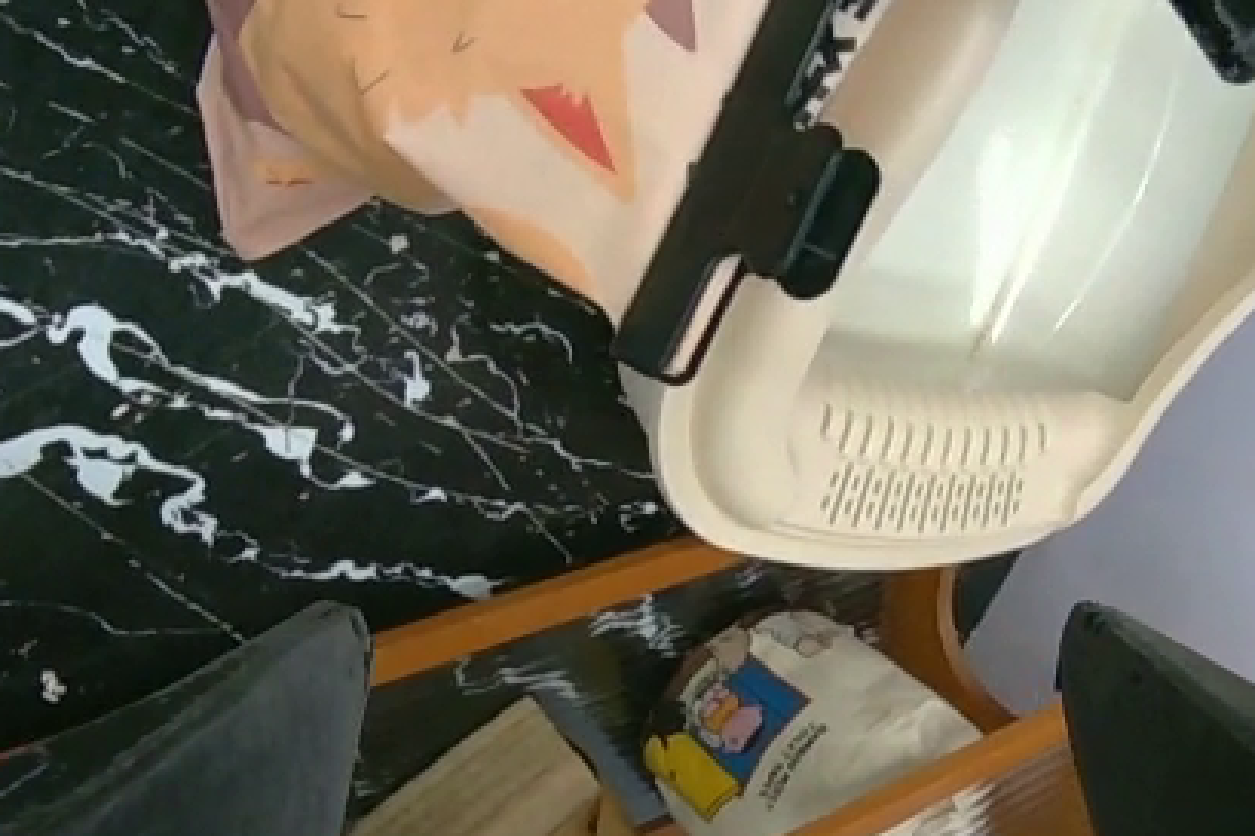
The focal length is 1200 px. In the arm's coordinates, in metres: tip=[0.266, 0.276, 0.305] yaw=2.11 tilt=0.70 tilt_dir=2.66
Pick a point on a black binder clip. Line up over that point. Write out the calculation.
Black binder clip: pixel (775, 197)
Spot straight below the gripper: (153, 143)
Offset right in the picture: about 0.094 m
Offset up in the picture: about 0.010 m, ignoring height (the point only appears below the landing spot because of the viewpoint)
Picture right, in the arm's axes = (cos(yaw), sin(yaw)) = (cos(2.11), sin(2.11)) = (-0.513, 0.858)
Picture up, in the arm's axes = (-sin(yaw), cos(yaw)) = (-0.858, -0.513)
Move = offset right * picture right + offset up * picture up = 0.094 * (-0.513, 0.858) + 0.010 * (-0.858, -0.513) = (-0.057, 0.076) m
Target = tip + move = (0.266, 0.276) + (-0.057, 0.076) = (0.209, 0.352) m
Length of the move = sqrt((-0.057)^2 + 0.076^2) = 0.095 m
Lined up before the move (within 0.02 m)? 0.095 >= 0.02, so no
